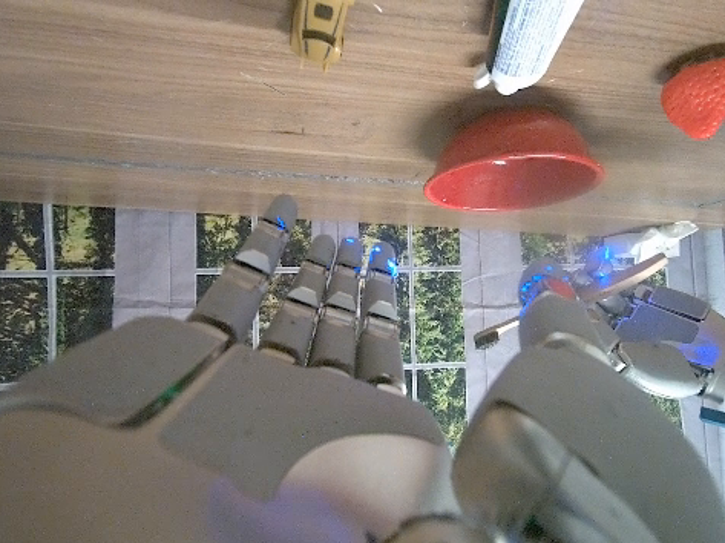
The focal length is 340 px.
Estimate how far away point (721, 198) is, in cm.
53.2
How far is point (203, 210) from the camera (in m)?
0.676
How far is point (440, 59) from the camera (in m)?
0.242
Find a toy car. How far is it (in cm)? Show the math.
Location: (318, 28)
Edges: (292, 29), (342, 35)
Size in the image = sqrt((342 - 292)^2 + (35 - 29)^2) = 50 px
Physical size: about 2.9 cm
Depth = focal length * physical size / size in the image = 340 * 2.9 / 50 = 19.7 cm
